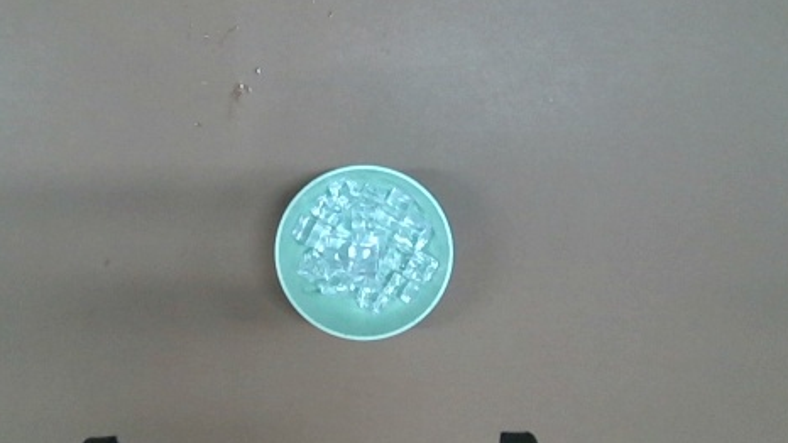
Edge to edge, the bowl spans 13.6 cm.
